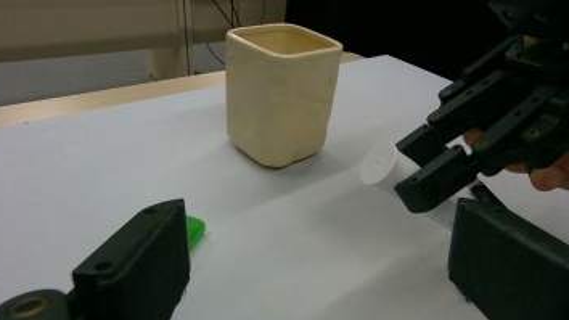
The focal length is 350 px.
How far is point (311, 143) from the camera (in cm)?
34.3
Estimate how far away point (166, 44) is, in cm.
172.8
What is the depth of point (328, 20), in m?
1.312
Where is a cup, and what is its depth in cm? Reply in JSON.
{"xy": [282, 57], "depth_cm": 26.7}
